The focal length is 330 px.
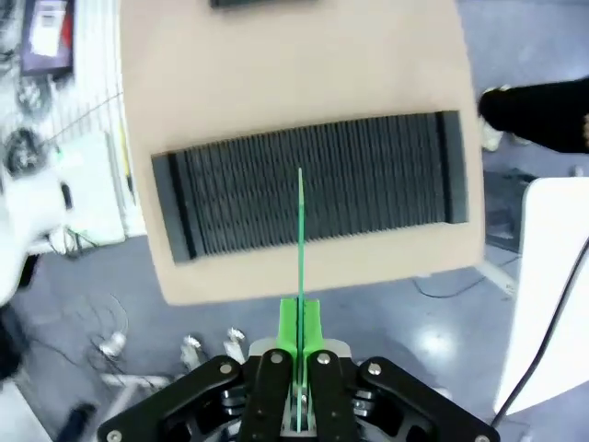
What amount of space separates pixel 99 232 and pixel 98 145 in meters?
0.200

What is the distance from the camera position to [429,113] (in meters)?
0.465

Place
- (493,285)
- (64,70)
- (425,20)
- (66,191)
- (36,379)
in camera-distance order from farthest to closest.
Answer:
(36,379) → (493,285) → (64,70) → (66,191) → (425,20)

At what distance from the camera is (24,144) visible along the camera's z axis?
610 mm

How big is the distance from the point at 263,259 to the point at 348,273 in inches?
5.76

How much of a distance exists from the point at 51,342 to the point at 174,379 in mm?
949

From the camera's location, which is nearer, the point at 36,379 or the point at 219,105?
the point at 219,105

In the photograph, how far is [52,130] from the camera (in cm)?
63.3

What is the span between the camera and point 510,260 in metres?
1.401

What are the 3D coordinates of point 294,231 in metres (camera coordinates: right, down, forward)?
(0.002, 0.002, 0.520)

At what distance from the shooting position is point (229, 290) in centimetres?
56.9

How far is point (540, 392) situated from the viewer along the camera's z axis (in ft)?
2.072

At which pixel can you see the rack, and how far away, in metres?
[369,197], 0.501 metres

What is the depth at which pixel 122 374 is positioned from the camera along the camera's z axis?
1.719 m

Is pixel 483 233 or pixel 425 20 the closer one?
pixel 425 20

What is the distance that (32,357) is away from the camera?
1764mm

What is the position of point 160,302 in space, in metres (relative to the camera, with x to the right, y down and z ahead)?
(-0.690, 0.374, 1.585)

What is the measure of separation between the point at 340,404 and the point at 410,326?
166.6 centimetres
